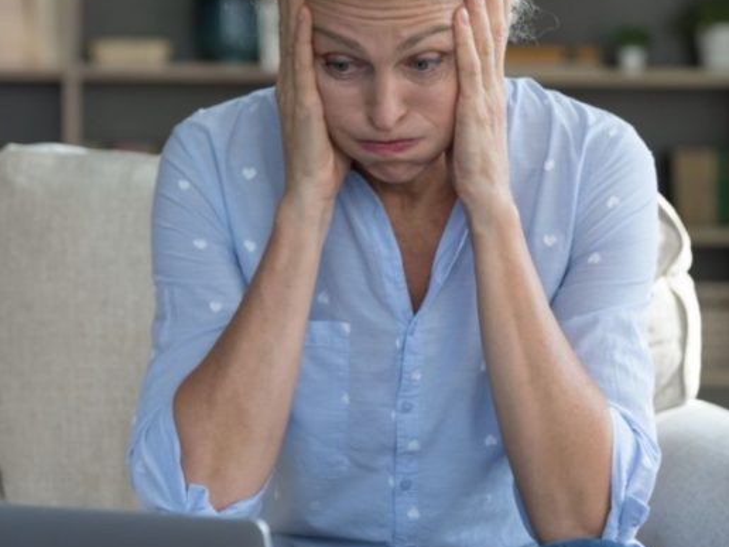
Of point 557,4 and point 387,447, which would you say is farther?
point 557,4

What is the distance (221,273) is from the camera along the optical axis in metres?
1.79

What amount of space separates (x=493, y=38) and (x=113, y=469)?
765 mm

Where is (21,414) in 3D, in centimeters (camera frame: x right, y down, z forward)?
(-40, 16, 225)

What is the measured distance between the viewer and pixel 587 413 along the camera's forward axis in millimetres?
1676

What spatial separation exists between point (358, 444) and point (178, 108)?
365cm

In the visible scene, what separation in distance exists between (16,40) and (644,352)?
360 cm

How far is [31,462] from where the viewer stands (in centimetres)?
224

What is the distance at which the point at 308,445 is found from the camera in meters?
1.79

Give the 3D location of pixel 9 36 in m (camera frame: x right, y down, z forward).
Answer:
(-0.94, -0.63, 5.10)

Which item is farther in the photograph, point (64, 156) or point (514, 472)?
point (64, 156)

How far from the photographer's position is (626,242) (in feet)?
5.84

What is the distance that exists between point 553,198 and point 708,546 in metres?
0.36

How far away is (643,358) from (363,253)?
28 centimetres

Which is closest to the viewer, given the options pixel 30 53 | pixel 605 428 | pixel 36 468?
pixel 605 428

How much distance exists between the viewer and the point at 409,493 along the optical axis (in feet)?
5.79

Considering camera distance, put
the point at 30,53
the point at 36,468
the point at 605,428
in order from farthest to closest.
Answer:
1. the point at 30,53
2. the point at 36,468
3. the point at 605,428

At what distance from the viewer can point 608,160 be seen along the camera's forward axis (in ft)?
5.96

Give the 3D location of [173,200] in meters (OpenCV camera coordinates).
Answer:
(-0.18, -0.07, 1.81)

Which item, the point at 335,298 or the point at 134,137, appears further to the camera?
the point at 134,137

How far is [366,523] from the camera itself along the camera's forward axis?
5.81ft

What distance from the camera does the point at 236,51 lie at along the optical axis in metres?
5.11
